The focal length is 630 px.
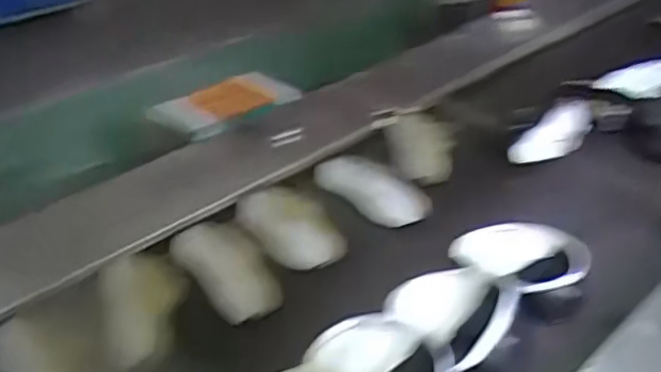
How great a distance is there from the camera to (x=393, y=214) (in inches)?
46.52

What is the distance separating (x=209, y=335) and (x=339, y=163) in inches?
18.23

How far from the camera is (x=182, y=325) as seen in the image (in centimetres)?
93.8

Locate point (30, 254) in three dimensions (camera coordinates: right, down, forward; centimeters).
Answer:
(-55.8, 12.7, 119.3)

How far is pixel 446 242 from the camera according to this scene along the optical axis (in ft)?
3.765

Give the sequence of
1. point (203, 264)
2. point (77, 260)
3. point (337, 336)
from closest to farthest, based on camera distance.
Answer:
point (337, 336) < point (203, 264) < point (77, 260)

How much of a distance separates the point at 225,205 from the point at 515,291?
1.847 feet

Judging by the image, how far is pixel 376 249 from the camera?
1114 millimetres

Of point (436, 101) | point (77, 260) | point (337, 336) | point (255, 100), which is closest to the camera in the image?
point (337, 336)

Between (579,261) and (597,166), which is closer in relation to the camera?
(579,261)

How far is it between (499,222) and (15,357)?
83.0 cm

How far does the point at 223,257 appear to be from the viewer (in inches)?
43.06

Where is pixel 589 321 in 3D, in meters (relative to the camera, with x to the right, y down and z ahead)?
(0.413, 0.217, 1.009)

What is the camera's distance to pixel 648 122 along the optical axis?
4.521 feet

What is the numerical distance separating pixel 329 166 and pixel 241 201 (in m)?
0.188

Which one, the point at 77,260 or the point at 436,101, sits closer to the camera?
the point at 77,260

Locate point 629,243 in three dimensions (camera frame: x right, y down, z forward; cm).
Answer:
(54.7, 10.5, 115.2)

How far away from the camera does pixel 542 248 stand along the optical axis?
1.091 meters

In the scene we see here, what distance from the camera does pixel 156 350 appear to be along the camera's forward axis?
901 millimetres

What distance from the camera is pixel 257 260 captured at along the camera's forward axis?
1.085 m

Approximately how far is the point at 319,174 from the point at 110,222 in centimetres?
41.2

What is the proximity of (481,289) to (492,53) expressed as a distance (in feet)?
3.244
